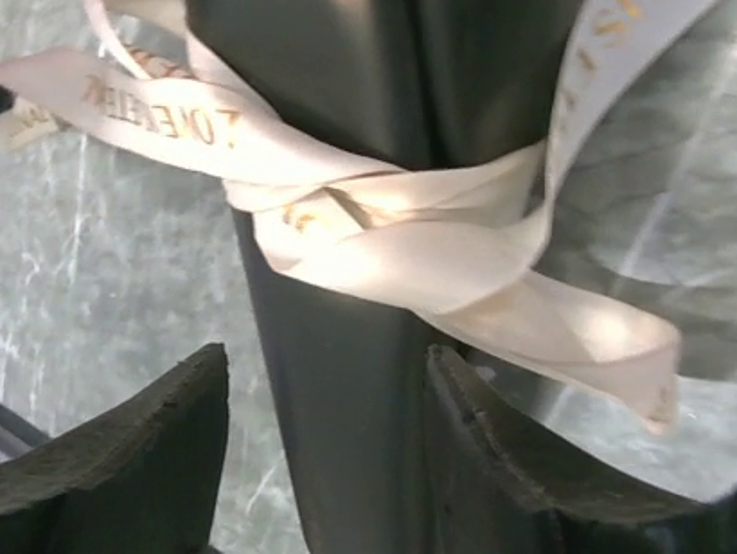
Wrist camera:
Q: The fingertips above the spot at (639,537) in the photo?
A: Yes.
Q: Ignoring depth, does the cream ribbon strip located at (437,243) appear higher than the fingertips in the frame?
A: Yes.
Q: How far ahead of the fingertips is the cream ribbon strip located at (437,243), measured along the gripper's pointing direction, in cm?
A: Roughly 2.3 cm.
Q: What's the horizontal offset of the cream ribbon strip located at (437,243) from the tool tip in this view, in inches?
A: Right 1.0 in.
